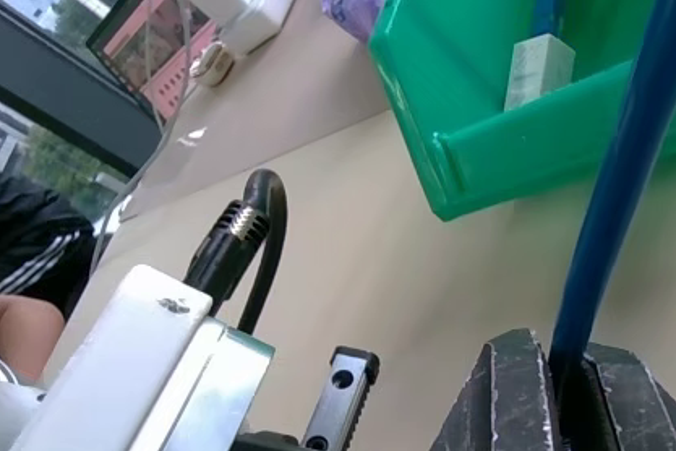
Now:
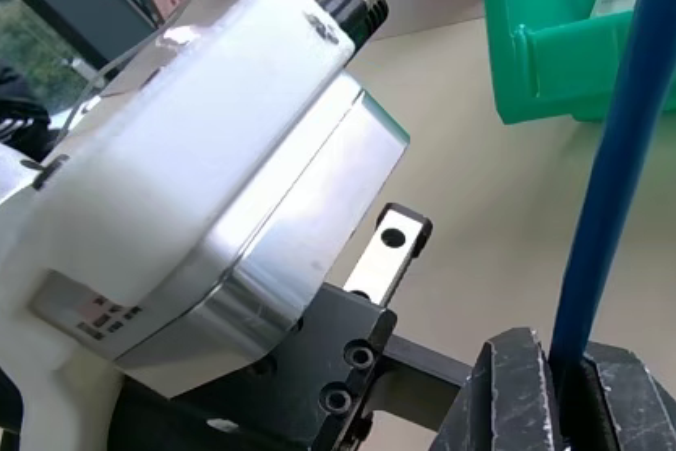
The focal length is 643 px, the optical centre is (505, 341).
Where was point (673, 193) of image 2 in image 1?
hidden
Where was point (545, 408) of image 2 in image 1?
on the gripper
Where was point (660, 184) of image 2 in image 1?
hidden
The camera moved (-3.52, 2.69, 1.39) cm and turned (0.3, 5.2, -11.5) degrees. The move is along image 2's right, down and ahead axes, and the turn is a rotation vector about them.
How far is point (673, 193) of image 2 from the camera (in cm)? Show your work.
In image 1: hidden, so can't triangulate
Depth by eye ≈ 20.5 cm
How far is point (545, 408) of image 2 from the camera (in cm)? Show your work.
In image 1: it moves with the camera, so can't triangulate
Depth by eye ≈ 7.7 cm
